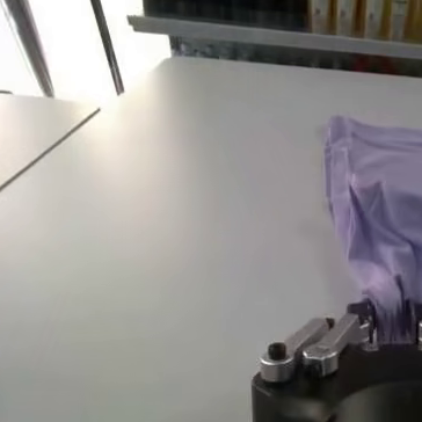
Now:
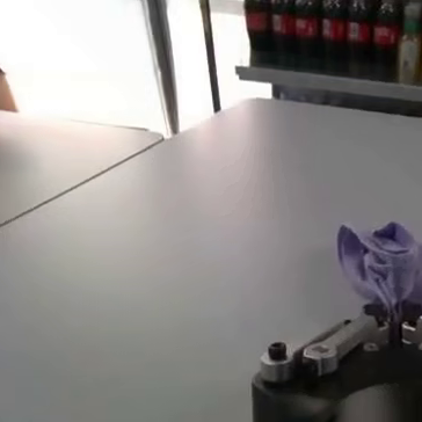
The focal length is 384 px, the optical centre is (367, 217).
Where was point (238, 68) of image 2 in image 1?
[130, 19]
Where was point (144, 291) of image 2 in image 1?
[157, 255]
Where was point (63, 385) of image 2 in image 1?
[126, 336]
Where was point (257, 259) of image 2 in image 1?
[248, 215]
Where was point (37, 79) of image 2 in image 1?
out of view
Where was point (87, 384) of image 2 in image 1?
[147, 332]
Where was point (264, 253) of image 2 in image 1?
[252, 209]
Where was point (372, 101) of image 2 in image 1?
[283, 51]
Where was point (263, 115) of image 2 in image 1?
[195, 77]
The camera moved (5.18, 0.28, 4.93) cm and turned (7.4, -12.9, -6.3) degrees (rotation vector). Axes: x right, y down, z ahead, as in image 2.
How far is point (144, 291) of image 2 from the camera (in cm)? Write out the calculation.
Match in image 1: (157, 255)
Lens distortion: small
With the camera's turn undone = (157, 255) rotated by (-7.4, 12.9, 6.3) degrees = (251, 283)
Shift in x = 251 - 144 = 107 px
Pixels from centre = 251 - 367 = -116 px
Depth = (focal length * move right - pixels from centre * move ahead) / shift = (384 * 5.18 - (-116) * 4.93) / 107 = (1989.12 - (-571.88)) / 107 = 2561 / 107 = 23.9 cm
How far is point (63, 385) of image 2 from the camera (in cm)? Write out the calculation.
Match in image 1: (126, 336)
Lens distortion: too large to triangulate
Estimated depth: about 18.3 cm
